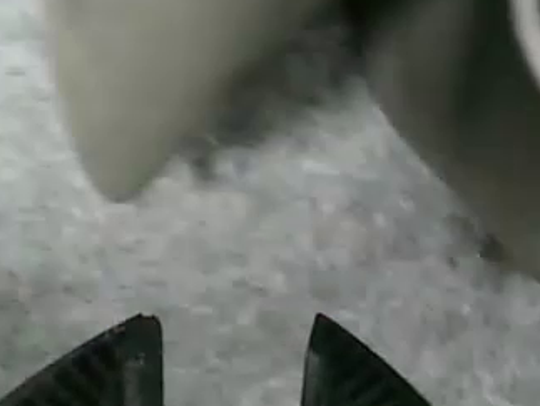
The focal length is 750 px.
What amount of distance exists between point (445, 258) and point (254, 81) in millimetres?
55

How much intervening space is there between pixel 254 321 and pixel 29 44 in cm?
7.2

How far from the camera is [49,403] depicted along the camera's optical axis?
0.343 feet

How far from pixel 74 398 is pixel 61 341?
53mm

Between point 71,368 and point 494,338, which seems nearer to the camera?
point 71,368

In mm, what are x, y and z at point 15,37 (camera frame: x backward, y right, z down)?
(-139, -48, -31)

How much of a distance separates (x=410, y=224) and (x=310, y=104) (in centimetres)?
3.3

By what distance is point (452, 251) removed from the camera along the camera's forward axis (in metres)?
0.160

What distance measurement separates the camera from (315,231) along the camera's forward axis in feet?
0.512

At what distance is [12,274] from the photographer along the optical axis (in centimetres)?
15.3

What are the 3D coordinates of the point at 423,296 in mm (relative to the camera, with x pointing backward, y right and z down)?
(-163, 33, 20)

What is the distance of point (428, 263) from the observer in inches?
6.32

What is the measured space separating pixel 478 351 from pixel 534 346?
12mm

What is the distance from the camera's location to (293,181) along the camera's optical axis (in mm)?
153

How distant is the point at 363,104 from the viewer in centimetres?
15.0

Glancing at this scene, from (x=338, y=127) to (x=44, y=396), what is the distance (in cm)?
7.7

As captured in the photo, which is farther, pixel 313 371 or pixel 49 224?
pixel 49 224

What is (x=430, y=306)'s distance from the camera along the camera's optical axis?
0.163 metres

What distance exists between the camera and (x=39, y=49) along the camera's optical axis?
5.52 inches

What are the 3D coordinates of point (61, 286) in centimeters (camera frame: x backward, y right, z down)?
(-15.4, -4.4, 1.7)

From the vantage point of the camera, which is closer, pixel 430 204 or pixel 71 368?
pixel 71 368
